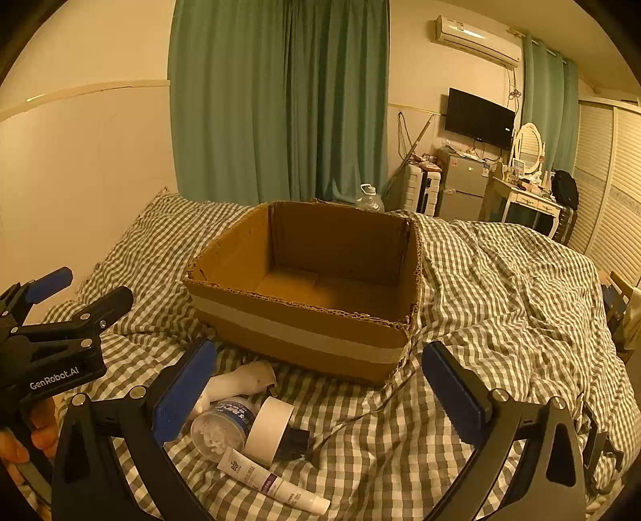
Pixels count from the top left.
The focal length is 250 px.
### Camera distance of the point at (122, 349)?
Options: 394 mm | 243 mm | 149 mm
243 mm

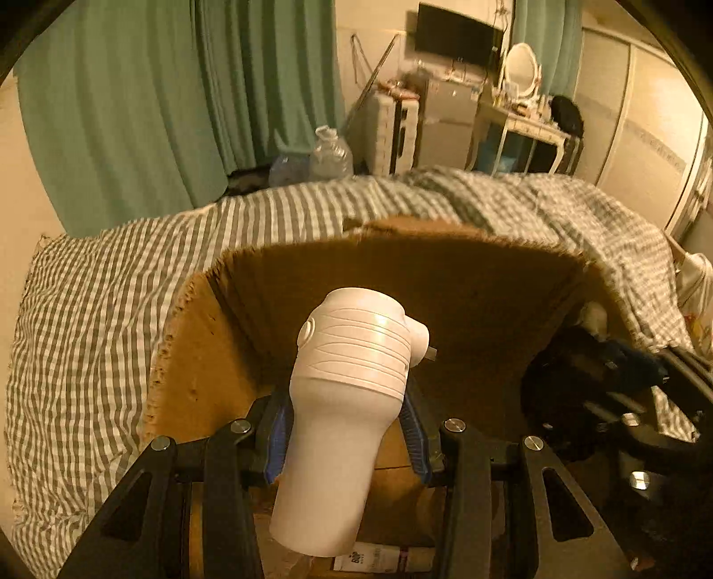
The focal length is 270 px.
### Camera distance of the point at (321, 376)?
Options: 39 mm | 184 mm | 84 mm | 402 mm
84 mm

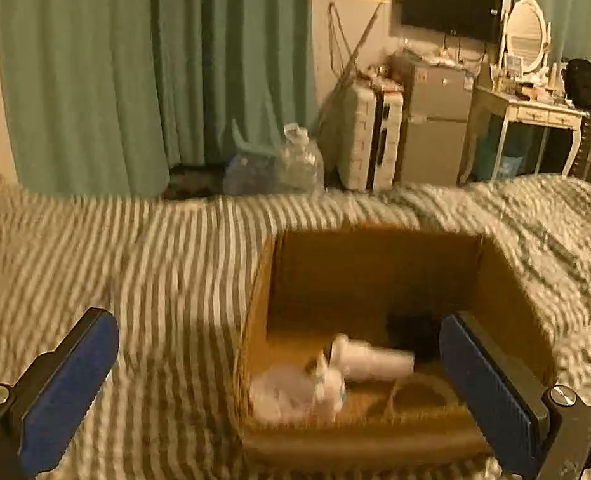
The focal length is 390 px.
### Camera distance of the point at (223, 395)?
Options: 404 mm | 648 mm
404 mm

